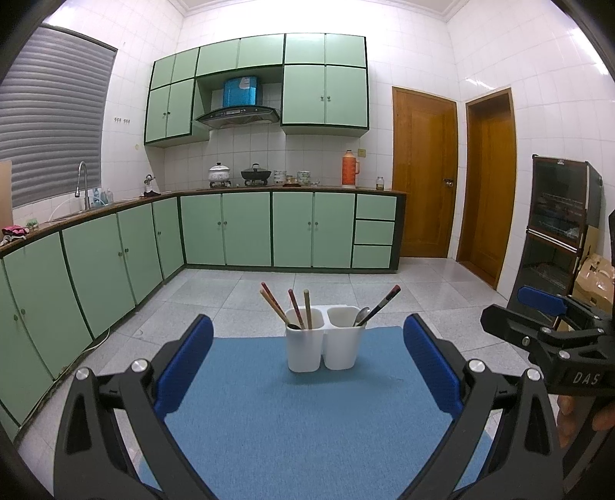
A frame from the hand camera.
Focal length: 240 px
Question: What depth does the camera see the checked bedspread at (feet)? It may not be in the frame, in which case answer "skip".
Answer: skip

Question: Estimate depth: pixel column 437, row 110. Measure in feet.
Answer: 7.2ft

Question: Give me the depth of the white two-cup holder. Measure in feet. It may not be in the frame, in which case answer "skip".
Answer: 1.4ft

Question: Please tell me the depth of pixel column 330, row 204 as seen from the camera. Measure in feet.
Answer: 6.7ft

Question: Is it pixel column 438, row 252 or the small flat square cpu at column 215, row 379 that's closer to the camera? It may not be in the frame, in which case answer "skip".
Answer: skip

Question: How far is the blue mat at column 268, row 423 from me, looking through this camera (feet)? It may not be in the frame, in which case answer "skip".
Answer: 1.1ft

